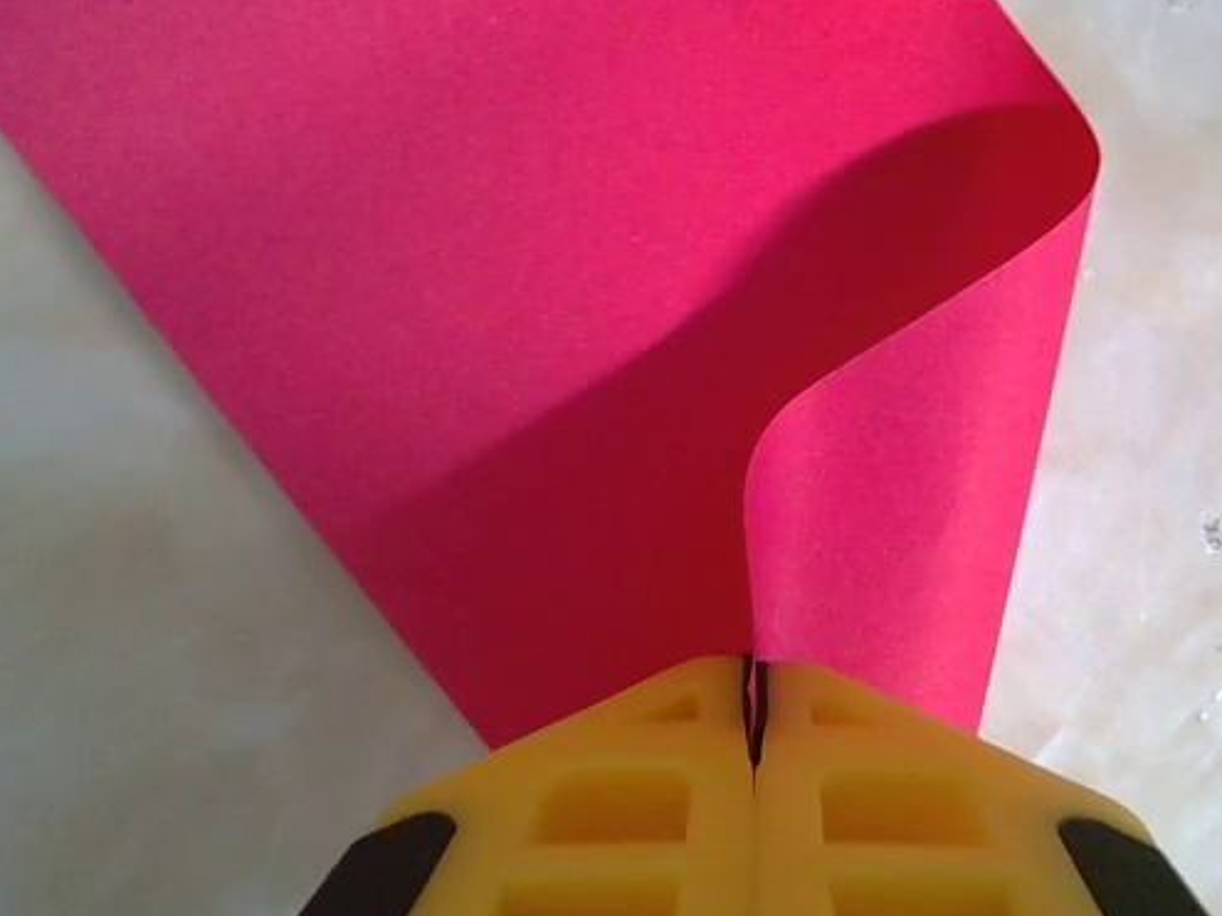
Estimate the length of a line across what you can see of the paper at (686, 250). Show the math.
Real span ~ 10.4 cm
Edges: (97, 250), (1077, 250)
Apparent span = 1077 - 97 = 980 px
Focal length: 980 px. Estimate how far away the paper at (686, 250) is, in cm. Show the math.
Depth = focal length * real span / apparent span = 980 * 10.4 / 980 = 10.4 cm
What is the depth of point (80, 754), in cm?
8.9
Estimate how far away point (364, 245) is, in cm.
9.4
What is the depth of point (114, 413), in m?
0.09
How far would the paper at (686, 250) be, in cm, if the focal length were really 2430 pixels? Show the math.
Depth = focal length * real span / apparent span = 2430 * 10.4 / 980 = 25.8 cm
